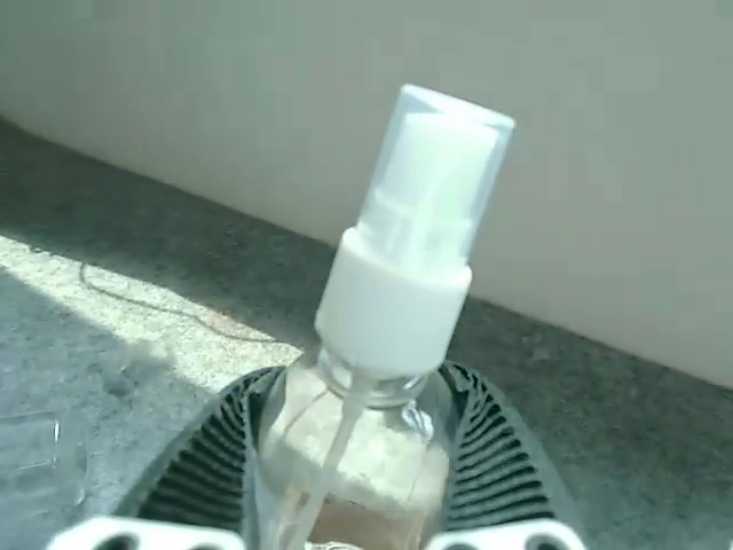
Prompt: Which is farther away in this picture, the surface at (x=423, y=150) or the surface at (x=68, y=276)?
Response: the surface at (x=68, y=276)

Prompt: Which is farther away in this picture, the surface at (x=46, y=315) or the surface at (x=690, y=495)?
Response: the surface at (x=46, y=315)

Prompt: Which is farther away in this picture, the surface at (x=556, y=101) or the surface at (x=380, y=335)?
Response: the surface at (x=556, y=101)

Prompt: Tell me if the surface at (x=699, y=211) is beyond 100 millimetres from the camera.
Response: yes

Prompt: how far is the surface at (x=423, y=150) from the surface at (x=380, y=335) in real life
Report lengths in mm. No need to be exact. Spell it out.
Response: twenty-nine millimetres

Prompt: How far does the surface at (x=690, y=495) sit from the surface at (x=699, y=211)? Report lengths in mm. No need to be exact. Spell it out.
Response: one hundred forty-two millimetres

